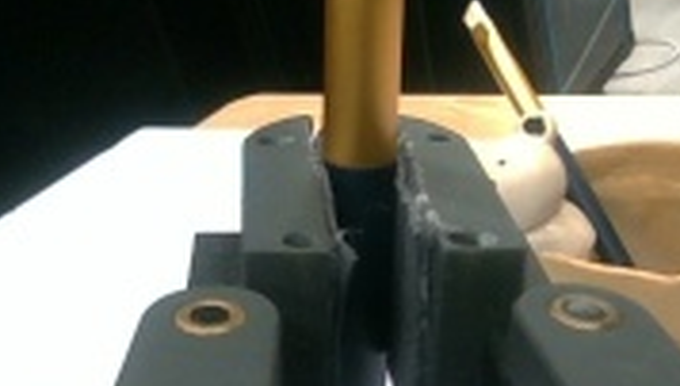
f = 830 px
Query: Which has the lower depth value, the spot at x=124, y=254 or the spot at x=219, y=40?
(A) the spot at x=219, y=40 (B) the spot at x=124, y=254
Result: B
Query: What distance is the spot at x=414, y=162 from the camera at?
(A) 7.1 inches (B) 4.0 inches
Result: B
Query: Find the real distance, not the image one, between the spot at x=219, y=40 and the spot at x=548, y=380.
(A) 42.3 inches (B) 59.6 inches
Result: B
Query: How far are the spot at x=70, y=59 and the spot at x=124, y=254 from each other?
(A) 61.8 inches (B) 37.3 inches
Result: B
